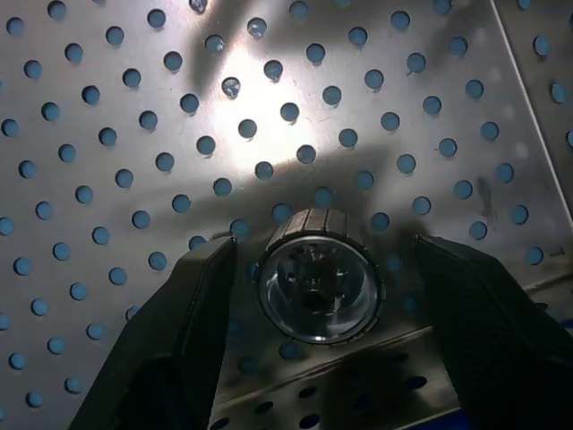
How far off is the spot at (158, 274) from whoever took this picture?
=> I'd say 0.125 metres.
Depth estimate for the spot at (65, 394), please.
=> Depth: 0.132 metres.
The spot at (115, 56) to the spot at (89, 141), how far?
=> I'd say 0.030 metres.
